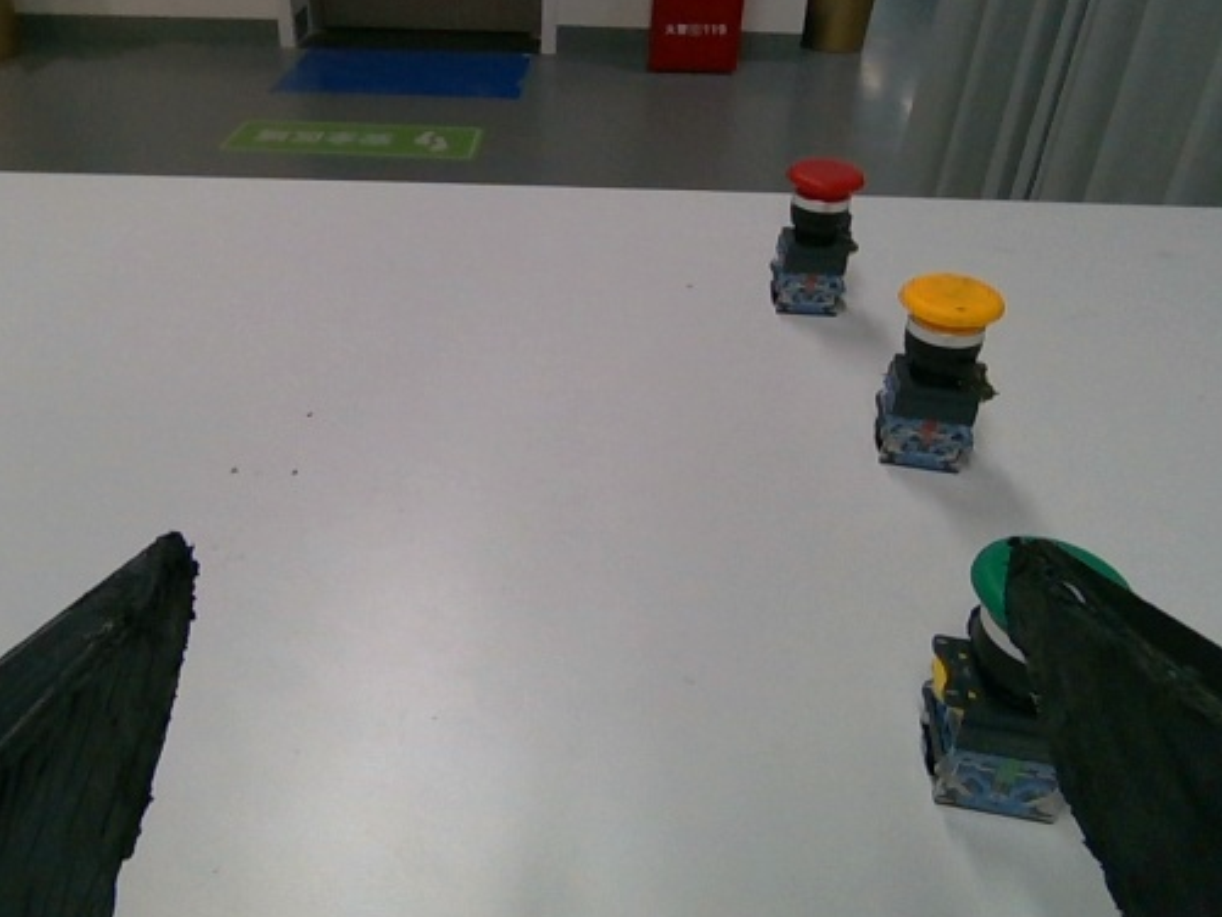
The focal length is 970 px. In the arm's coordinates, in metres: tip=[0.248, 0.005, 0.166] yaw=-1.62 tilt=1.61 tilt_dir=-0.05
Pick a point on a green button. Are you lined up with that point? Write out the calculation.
Green button: at (1008, 684)
Where the gripper would land if lowered straight down: below the picture
Offset right in the picture ≈ 0.114 m
Offset up in the picture ≈ 0.098 m
Picture right, in the arm's axes = (cos(yaw), sin(yaw)) = (cos(-1.62), sin(-1.62)) = (-0.049, -0.999)
Picture up, in the arm's axes = (-sin(yaw), cos(yaw)) = (0.999, -0.049)
Move = offset right · picture right + offset up · picture up = 0.114 · (-0.049, -0.999) + 0.098 · (0.999, -0.049) = (0.092, -0.119) m
New position = tip + move = (0.248, 0.005) + (0.092, -0.119) = (0.340, -0.114) m
Length of the move = √(0.092² + (-0.119)²) = 0.150 m
Lined up (within 0.02 m)? 0.150 ≥ 0.02, so no
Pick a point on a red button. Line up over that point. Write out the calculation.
Red button: at (818, 235)
Where the gripper would land if lowered straight down: below the picture
Offset right in the picture ≈ 0.143 m
Offset up in the picture ≈ 0.378 m
Picture right, in the arm's axes = (cos(yaw), sin(yaw)) = (cos(-1.62), sin(-1.62)) = (-0.049, -0.999)
Picture up, in the arm's axes = (-sin(yaw), cos(yaw)) = (0.999, -0.049)
Move = offset right · picture right + offset up · picture up = 0.143 · (-0.049, -0.999) + 0.378 · (0.999, -0.049) = (0.371, -0.161) m
New position = tip + move = (0.248, 0.005) + (0.371, -0.161) = (0.619, -0.156) m
Length of the move = √(0.371² + (-0.161)²) = 0.404 m
Lined up already (within 0.02 m)? 0.404 ≥ 0.02, so no
